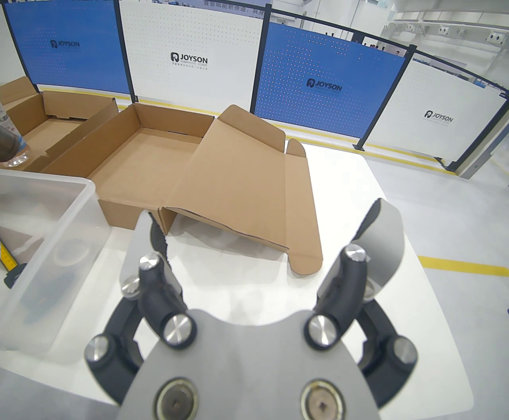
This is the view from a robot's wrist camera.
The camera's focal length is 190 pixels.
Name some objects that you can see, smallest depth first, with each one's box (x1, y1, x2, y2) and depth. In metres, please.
- open brown cardboard box: [42, 103, 322, 274], 0.374 m
- white barrier panel: [120, 1, 262, 113], 2.007 m
- blue barrier panel: [255, 23, 404, 138], 2.061 m
- white barrier panel: [367, 60, 505, 161], 2.103 m

